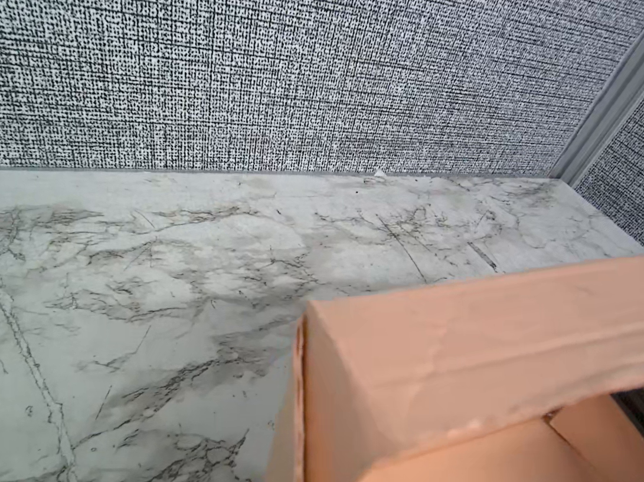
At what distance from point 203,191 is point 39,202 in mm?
143

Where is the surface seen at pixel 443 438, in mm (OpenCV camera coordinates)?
(22, 35, 72)

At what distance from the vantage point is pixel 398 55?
49.4 centimetres

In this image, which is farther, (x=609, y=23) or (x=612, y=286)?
(x=609, y=23)

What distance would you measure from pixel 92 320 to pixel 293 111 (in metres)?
0.315

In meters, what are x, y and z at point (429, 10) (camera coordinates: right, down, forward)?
(0.116, -0.236, 0.478)

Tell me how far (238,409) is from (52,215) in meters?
0.225

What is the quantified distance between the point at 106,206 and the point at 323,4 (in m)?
0.285

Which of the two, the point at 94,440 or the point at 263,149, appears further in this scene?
the point at 263,149

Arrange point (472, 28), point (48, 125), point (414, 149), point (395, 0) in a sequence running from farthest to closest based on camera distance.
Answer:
point (414, 149) → point (472, 28) → point (395, 0) → point (48, 125)

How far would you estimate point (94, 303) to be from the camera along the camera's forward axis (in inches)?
10.61

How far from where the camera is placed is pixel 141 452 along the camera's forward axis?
206 mm

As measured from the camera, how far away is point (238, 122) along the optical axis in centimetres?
45.6

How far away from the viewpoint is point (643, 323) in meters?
0.107

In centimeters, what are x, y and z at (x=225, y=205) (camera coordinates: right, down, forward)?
(-9.6, -3.1, 39.4)

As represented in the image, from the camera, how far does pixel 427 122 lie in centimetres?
56.4

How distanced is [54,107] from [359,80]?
0.325m

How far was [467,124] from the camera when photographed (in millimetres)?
595

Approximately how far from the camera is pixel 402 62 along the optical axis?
50.1cm

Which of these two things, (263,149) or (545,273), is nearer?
(545,273)

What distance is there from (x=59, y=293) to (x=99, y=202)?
0.106 m

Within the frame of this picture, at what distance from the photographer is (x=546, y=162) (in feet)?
2.325

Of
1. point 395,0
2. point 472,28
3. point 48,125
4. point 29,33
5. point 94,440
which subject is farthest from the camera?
point 472,28
